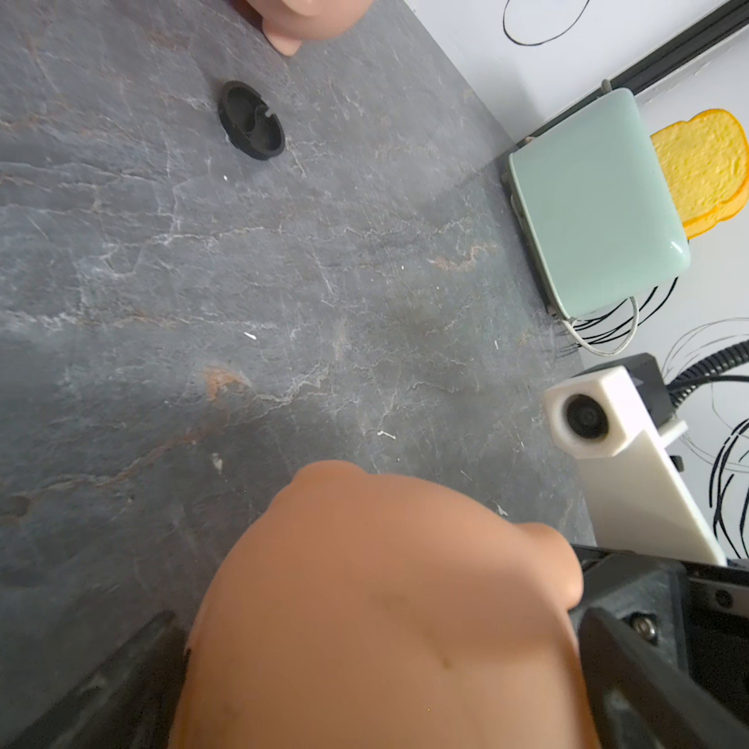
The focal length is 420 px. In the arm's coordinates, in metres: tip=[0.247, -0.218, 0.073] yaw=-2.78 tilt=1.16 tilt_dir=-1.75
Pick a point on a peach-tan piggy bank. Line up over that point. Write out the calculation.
Peach-tan piggy bank: at (292, 32)
Going straight down, the gripper lands at: (378, 616)
Gap right in the image ≈ -0.010 m
Gap up in the image ≈ 0.268 m
Image right, in the arm's axes = (cos(yaw), sin(yaw)) = (cos(-2.78), sin(-2.78)) = (-0.935, -0.354)
Image up, in the arm's axes = (-sin(yaw), cos(yaw)) = (0.354, -0.935)
Move = gap right × image right + gap up × image up = -0.010 × (-0.935, -0.354) + 0.268 × (0.354, -0.935) = (0.104, -0.247) m
Target = tip + move = (0.247, -0.218) + (0.104, -0.247) = (0.351, -0.465) m
Length of the move = √(0.104² + (-0.247)²) = 0.268 m
Lined up to begin with (within 0.02 m)? 0.268 ≥ 0.02, so no
